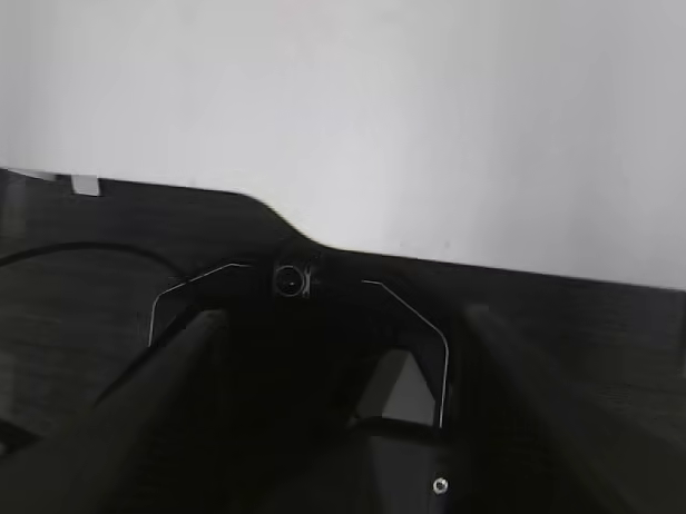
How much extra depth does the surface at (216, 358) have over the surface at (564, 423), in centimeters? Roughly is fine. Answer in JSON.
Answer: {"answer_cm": 3}
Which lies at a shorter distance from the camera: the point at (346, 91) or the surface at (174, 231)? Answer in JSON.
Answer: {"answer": "point at (346, 91)"}
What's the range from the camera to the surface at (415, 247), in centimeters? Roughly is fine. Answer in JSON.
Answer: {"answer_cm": 27}
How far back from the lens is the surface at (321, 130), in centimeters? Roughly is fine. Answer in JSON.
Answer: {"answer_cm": 28}
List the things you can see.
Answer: A large pale surface, a dark streaky surface, a dark cable-like curve, a small white piece at the left, and dark gripper parts with thin light edges.
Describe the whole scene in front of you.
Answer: The upper part of the view is filled by a plain, pale grey-white surface, and below it everything is very dark. Dark gripper parts with thin light outlines and a small round fitting take up the lower middle, with a dark curved line like a cable to the left. A small white piece sits near the edge of the pale surface on the left, and the gripper doesn't appear to be holding any clear object.
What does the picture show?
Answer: It shows a large, plain pale surface above a dark area, with the dark parts of a gripper in the lower part of the view.
